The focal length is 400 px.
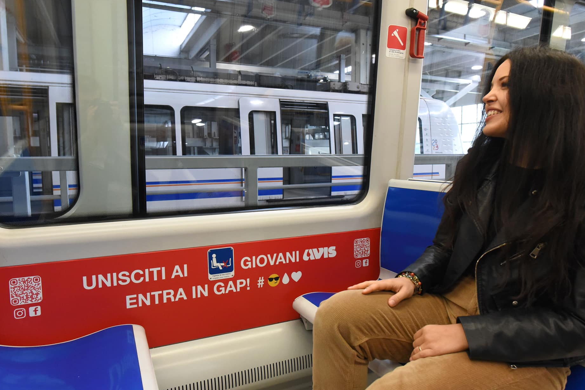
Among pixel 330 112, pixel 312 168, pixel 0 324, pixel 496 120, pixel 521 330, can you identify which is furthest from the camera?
pixel 330 112

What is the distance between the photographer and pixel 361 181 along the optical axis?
2.13 m

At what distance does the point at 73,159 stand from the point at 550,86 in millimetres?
1605

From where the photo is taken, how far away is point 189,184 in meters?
2.34

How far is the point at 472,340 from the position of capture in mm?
965

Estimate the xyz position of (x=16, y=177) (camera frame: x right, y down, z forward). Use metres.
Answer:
(-1.00, -0.06, 1.50)

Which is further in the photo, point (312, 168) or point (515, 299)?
point (312, 168)

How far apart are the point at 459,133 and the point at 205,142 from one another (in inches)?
217

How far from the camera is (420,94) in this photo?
211 cm

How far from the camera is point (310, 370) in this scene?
1.90m

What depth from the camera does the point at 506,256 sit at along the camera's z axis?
106 centimetres

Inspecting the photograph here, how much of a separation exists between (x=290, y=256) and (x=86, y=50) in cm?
118

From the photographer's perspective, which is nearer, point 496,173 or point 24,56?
point 496,173

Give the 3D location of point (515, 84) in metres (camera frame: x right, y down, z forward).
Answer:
(0.61, -0.30, 1.09)

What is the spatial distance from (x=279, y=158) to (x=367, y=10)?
0.93 m

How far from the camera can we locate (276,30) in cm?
202

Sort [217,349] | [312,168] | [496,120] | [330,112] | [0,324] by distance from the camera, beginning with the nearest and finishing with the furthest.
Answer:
[496,120] < [0,324] < [217,349] < [312,168] < [330,112]

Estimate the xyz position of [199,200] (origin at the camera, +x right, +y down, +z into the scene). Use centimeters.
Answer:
(-41, 3, 181)

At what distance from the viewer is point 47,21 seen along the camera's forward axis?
150 cm

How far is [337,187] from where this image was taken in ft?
7.25

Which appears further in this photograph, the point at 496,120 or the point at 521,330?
the point at 496,120

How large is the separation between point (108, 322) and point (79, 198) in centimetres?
50

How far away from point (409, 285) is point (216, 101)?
1.92 meters
